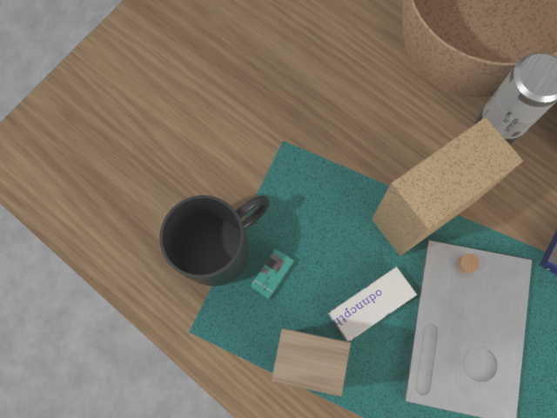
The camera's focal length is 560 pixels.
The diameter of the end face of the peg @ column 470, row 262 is 0.020 m.
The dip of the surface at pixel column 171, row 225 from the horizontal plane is 90 deg.
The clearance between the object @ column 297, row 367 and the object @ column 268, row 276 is 0.040 m.
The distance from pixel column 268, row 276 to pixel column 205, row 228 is 0.093 m.
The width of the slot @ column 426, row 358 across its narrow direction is 0.016 m.
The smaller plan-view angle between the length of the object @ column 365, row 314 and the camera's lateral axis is 33 deg.
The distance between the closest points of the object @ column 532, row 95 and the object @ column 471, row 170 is 0.052 m.
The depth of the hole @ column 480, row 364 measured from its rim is 0.004 m.
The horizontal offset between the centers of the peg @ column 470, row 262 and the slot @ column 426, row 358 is 0.112 m.
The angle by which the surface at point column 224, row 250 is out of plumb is 90 deg.
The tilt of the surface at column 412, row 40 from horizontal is 82 deg.
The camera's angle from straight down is 14 deg.
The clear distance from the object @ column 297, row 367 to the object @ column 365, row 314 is 0.006 m.
